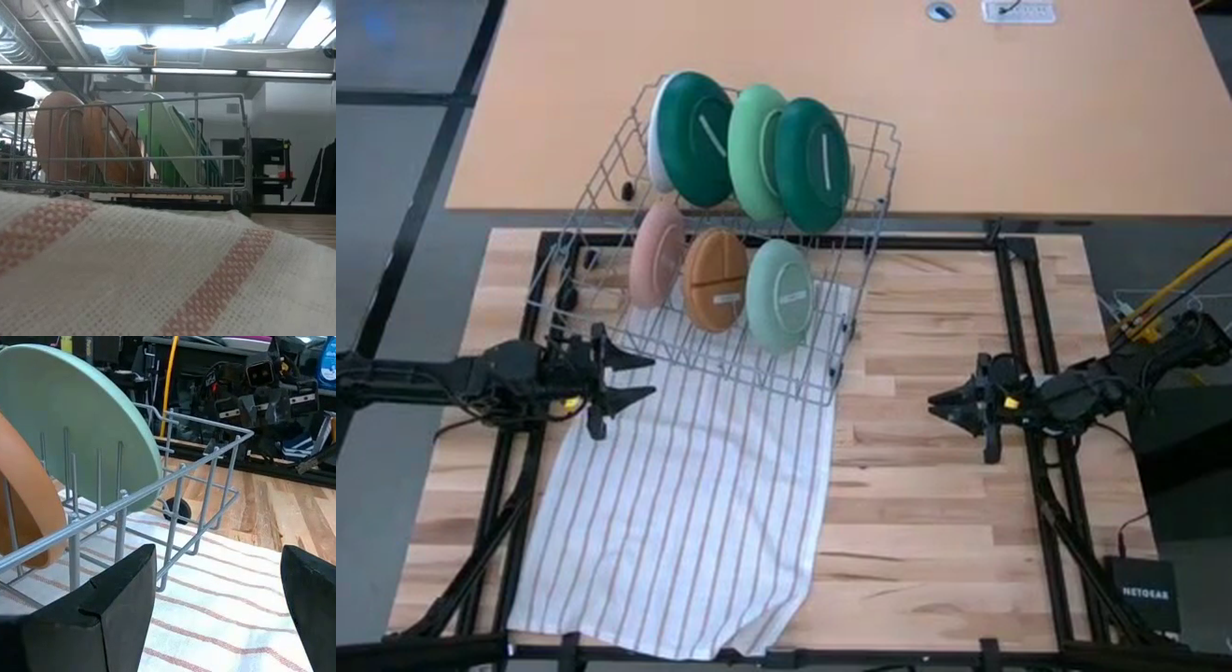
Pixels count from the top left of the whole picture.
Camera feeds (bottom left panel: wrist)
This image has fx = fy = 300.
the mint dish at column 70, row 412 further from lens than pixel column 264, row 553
no
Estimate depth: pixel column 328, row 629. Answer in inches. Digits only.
2.8
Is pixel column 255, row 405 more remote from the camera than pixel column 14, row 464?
yes
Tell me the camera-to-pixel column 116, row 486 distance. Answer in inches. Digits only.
12.2
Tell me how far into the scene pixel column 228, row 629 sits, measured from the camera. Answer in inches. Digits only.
11.2
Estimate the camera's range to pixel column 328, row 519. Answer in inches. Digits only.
21.3
